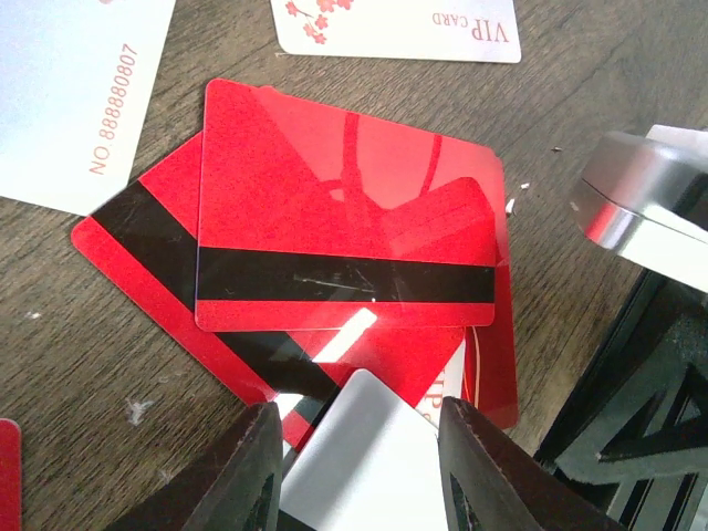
To get my fingers lined up with the red card at (337, 212), which way and how far do I move sideways?
Left: 6 millimetres

Along the approach axis only, how far from the fingertips to the red card at (337, 212)?
31 millimetres

From the fingertips, how far forward (along the gripper axis) is the white card at (446, 30)?
74 millimetres

Is the white card at (446, 30) rightward of where the gripper currently is? Reply YES or NO.
YES

vertical offset of the white card at (446, 30) from the tool axis in the tool frame?
Up: 82 millimetres

